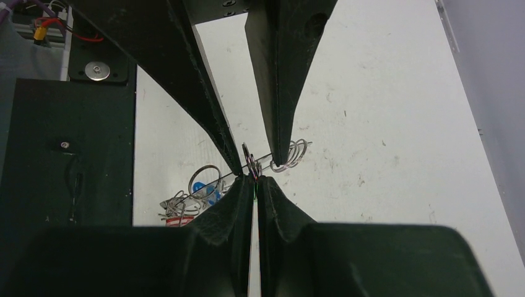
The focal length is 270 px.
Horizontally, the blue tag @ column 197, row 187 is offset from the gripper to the left.
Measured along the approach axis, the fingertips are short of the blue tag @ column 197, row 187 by 110 millimetres.
